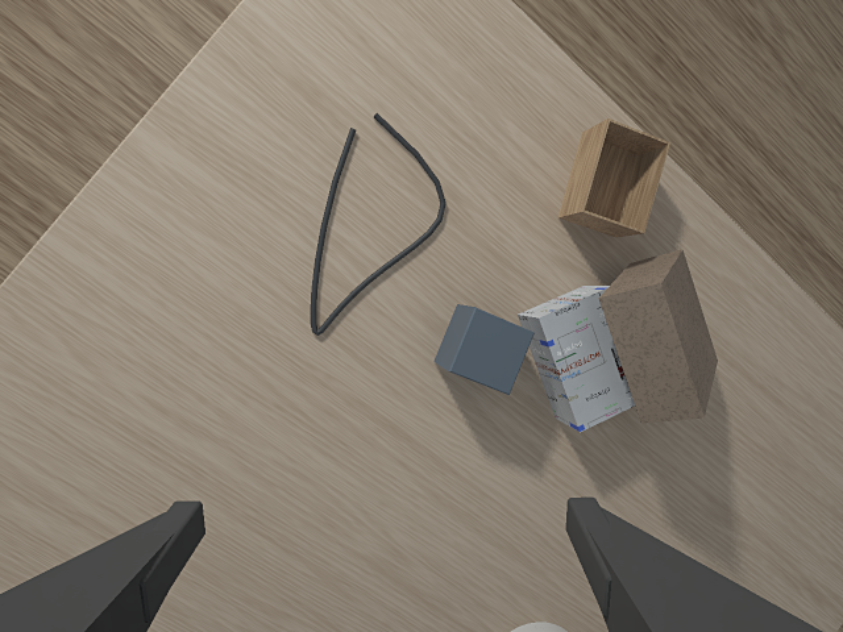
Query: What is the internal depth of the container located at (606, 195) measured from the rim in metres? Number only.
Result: 0.036
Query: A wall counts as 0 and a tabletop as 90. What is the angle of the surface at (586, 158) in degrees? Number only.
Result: 0
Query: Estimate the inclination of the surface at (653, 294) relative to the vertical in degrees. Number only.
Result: 42
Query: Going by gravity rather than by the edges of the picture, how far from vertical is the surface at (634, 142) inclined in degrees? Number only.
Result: 0
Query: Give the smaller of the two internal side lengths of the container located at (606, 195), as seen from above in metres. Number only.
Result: 0.049
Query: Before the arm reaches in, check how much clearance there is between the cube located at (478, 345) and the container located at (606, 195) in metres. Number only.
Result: 0.094
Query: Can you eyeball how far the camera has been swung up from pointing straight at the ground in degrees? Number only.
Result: 12
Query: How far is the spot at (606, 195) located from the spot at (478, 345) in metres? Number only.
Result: 0.171
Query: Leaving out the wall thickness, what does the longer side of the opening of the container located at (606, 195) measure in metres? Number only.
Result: 0.066
